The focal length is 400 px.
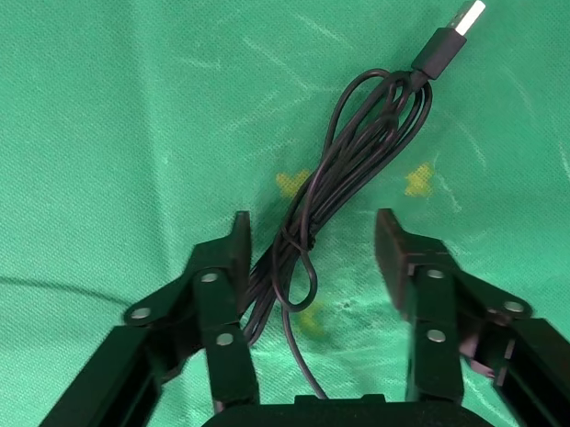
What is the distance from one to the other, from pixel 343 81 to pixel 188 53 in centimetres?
6.5

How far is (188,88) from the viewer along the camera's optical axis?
16.5 cm

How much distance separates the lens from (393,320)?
18.7 centimetres

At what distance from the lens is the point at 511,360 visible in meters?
0.10

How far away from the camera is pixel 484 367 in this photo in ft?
0.35

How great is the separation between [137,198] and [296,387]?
11.3cm

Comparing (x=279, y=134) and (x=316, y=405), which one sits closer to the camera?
(x=316, y=405)

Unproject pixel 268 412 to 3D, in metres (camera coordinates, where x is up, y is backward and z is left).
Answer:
(-0.036, -0.072, 0.003)

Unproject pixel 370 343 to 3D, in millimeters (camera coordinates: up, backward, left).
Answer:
(-61, -187, -41)

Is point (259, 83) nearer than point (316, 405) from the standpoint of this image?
No

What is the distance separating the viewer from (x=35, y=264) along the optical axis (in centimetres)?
16.9

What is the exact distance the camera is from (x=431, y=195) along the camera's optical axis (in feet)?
0.59

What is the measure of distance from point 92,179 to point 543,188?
20.0cm

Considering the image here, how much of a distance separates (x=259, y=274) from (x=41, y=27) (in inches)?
5.15

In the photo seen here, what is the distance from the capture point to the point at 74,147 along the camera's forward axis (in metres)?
0.16

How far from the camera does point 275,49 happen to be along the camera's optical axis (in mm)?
165

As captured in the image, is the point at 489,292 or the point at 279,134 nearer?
the point at 489,292
